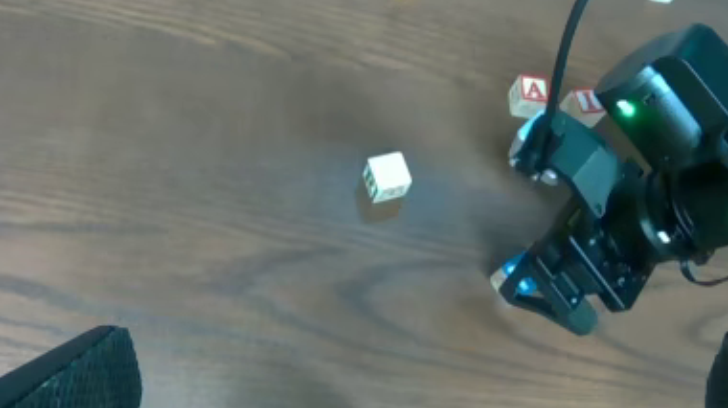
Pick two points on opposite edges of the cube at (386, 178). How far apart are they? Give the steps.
Actual span ≈ 3.8 cm
Opposite edges: (379, 155), (393, 198)
Apparent span = √((393 − 379)² + (198 − 155)²) = 45 px
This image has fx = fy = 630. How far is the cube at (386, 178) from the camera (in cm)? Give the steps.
Depth = focal length × actual span ÷ apparent span = 630 × 3.8 ÷ 45 = 53.2 cm
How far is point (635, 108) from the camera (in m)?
0.326
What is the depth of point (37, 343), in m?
0.422
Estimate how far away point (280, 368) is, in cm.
45.2
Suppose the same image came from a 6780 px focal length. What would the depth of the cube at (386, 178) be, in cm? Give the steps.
Depth = focal length × actual span ÷ apparent span = 6780 × 3.8 ÷ 45 = 572.5 cm
